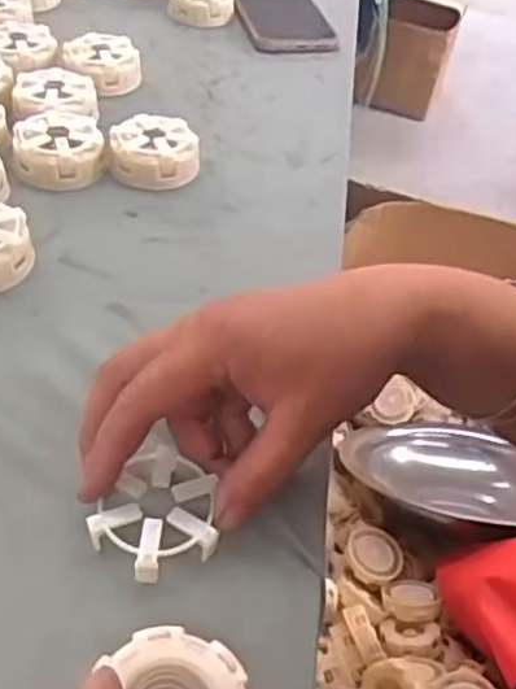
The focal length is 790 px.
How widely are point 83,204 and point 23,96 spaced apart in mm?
107

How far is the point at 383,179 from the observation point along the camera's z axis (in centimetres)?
174.2

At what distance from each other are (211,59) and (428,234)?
1.623 ft

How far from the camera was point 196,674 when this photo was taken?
283mm

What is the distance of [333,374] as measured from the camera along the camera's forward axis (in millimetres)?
324

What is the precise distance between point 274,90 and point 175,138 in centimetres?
15.1

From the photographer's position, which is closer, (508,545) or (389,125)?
(508,545)

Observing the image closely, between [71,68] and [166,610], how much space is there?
433 mm

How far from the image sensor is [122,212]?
1.669 feet

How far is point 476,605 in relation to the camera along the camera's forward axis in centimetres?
75.4

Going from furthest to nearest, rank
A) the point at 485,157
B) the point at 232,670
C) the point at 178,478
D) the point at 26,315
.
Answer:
1. the point at 485,157
2. the point at 26,315
3. the point at 178,478
4. the point at 232,670

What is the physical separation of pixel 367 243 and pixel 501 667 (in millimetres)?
555

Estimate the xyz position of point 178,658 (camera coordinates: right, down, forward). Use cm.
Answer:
(-2.9, 11.4, 28.5)

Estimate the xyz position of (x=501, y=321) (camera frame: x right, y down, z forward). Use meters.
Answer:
(0.106, -0.010, 0.347)

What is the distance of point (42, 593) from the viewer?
32.0 centimetres

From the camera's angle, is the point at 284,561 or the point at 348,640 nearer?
the point at 284,561

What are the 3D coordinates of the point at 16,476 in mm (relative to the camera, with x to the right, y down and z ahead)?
(-111, 61, 357)

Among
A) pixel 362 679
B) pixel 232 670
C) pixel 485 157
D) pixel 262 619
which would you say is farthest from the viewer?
pixel 485 157

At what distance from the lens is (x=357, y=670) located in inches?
29.72

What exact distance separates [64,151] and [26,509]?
0.840ft

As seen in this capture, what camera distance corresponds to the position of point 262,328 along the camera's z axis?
320 millimetres

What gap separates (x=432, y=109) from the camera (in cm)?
191.2

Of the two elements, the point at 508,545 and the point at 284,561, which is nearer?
the point at 284,561
